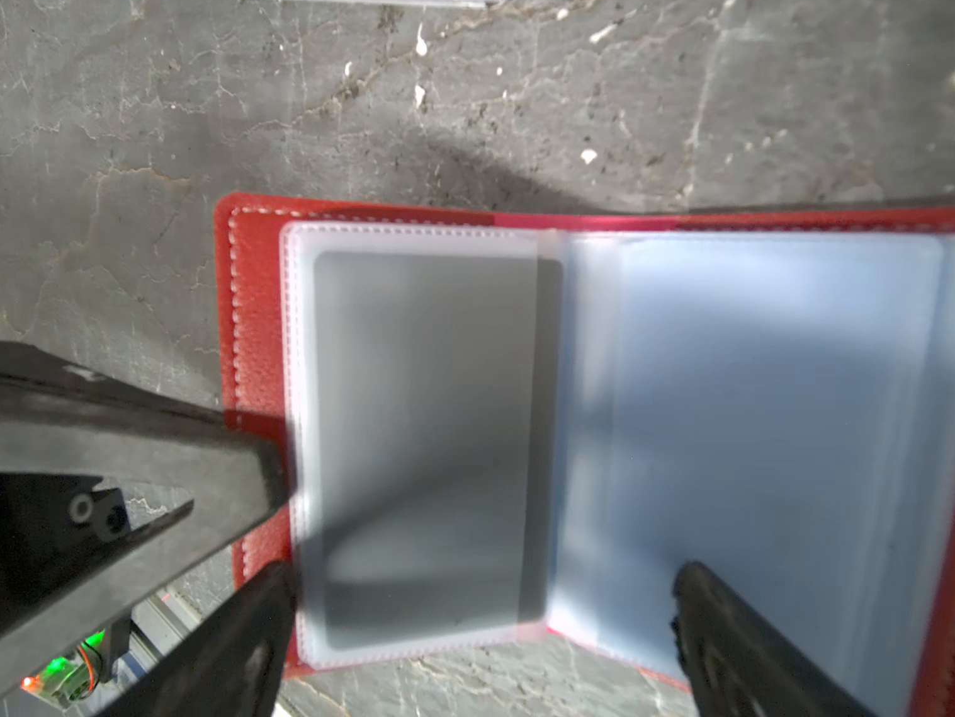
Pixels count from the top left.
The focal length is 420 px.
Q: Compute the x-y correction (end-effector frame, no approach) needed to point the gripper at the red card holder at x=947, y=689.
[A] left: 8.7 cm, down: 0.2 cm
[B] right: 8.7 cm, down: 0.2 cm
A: B
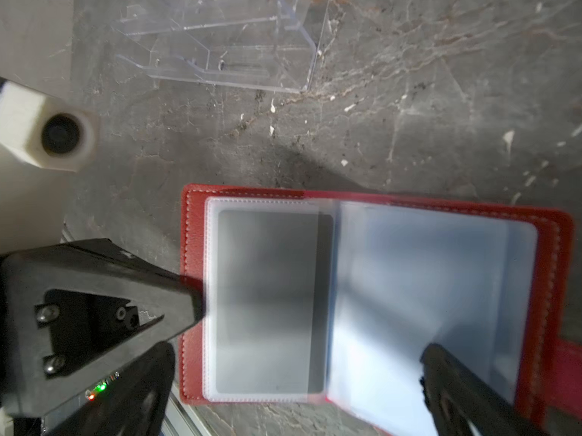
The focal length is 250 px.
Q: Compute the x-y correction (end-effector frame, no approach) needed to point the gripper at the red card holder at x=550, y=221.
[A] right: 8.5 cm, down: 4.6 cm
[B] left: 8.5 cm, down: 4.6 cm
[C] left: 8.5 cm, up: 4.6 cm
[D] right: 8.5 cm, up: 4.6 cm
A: D
